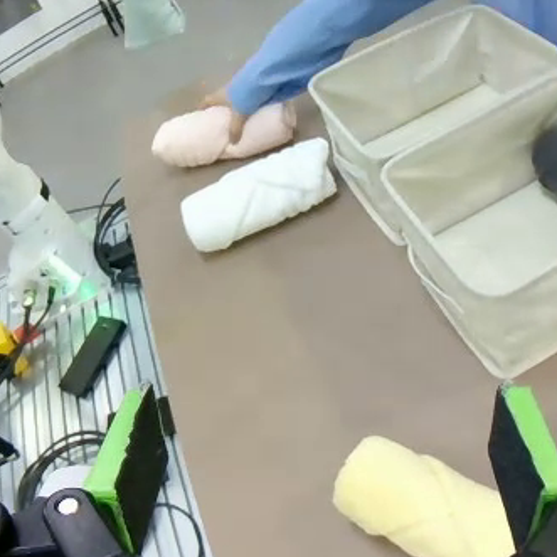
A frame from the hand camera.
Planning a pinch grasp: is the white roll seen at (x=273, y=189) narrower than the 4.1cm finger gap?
no
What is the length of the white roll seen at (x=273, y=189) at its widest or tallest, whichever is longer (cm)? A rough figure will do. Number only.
21
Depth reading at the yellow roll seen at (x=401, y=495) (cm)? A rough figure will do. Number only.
46
